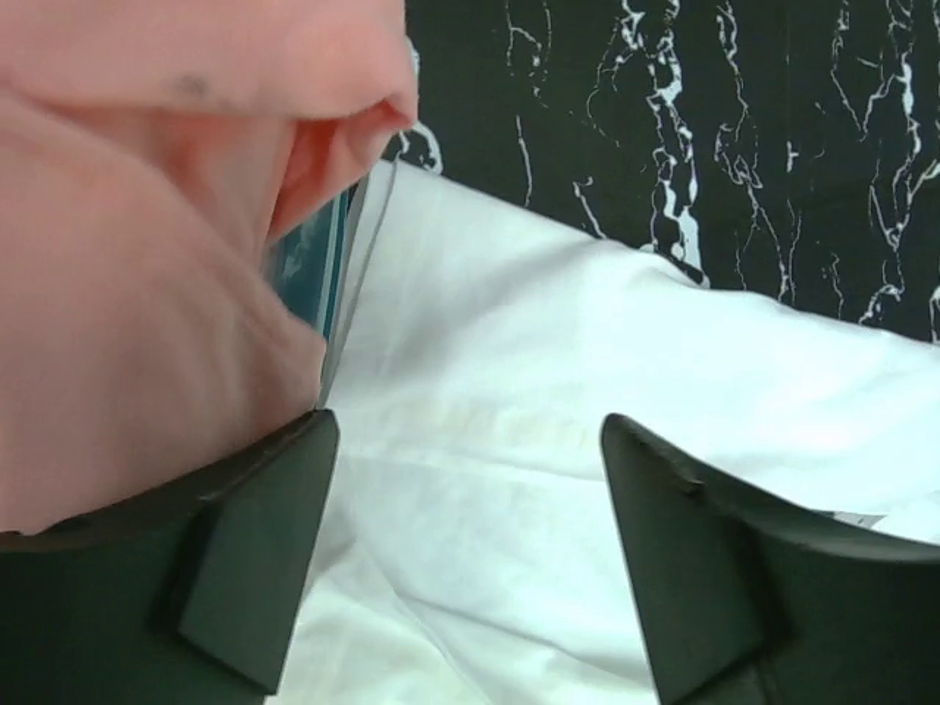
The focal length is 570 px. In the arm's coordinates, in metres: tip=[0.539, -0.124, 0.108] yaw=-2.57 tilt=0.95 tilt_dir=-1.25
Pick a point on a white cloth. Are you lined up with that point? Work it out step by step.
White cloth: at (472, 583)
Where the gripper would land if lowered straight down: (393, 412)
Offset right in the picture ≈ 0.036 m
Offset up in the picture ≈ -0.074 m
Picture right, in the arm's axes = (cos(yaw), sin(yaw)) = (cos(-2.57), sin(-2.57)) = (-0.841, -0.541)
Picture up, in the arm's axes = (-sin(yaw), cos(yaw)) = (0.541, -0.841)
Move = offset right * picture right + offset up * picture up = 0.036 * (-0.841, -0.541) + (-0.074) * (0.541, -0.841) = (-0.070, 0.043) m
New position = tip + move = (0.539, -0.124) + (-0.070, 0.043) = (0.469, -0.081) m
Distance to move = sqrt((-0.070)^2 + 0.043^2) = 0.082 m
Lined up (within 0.02 m)? 0.082 >= 0.02, so no
